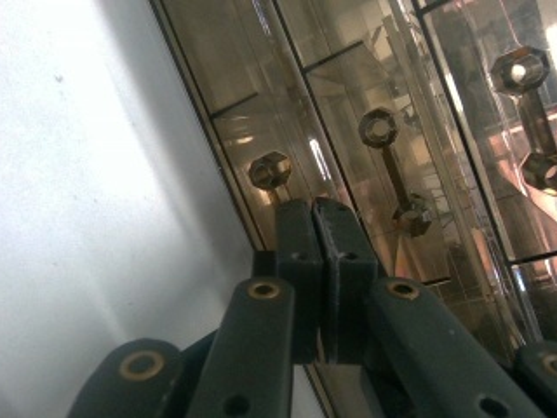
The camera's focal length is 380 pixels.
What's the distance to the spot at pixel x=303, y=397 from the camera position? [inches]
4.5in
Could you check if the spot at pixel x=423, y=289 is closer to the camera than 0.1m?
yes
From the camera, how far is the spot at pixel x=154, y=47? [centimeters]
11.4cm
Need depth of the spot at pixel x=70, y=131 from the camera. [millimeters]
78mm
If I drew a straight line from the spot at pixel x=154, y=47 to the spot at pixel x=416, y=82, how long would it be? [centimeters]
7.7cm
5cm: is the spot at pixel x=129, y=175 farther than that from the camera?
yes
